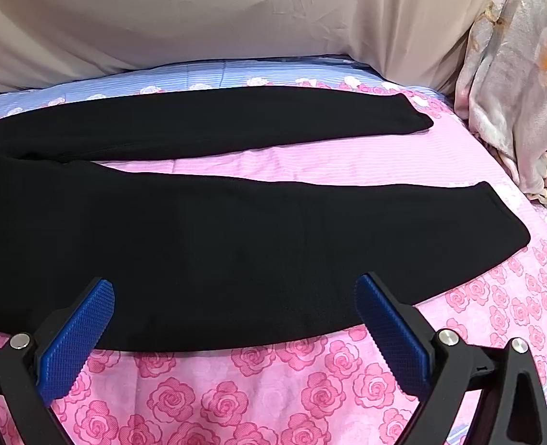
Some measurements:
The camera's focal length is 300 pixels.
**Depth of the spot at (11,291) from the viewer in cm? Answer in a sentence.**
The spot at (11,291) sits about 17.5 cm away.

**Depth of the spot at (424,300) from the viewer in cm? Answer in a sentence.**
The spot at (424,300) sits about 24.7 cm away.

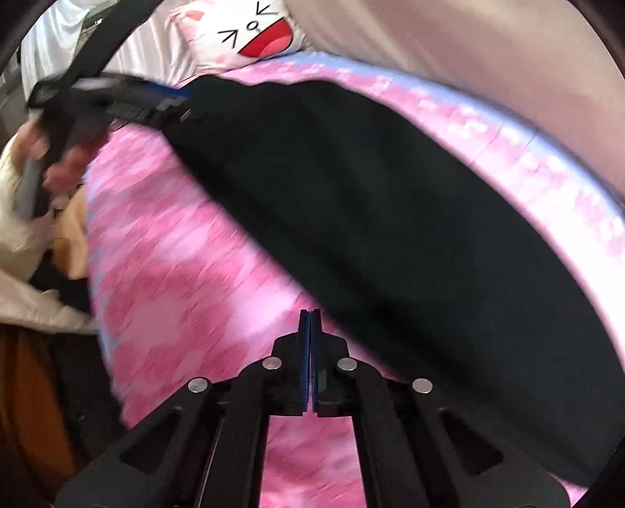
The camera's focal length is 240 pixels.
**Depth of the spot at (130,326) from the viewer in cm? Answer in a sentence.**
The spot at (130,326) sits about 14.9 cm away.

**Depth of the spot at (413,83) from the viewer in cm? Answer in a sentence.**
The spot at (413,83) sits about 38.0 cm away.

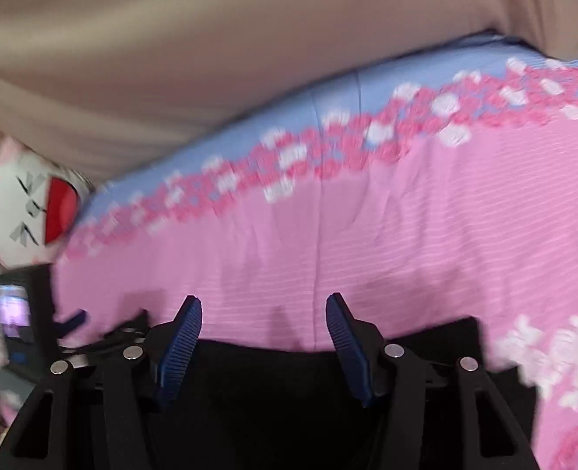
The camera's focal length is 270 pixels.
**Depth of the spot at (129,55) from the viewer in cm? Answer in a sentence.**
The spot at (129,55) sits about 25.6 cm away.

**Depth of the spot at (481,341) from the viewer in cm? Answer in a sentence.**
The spot at (481,341) sits about 11.4 cm away.

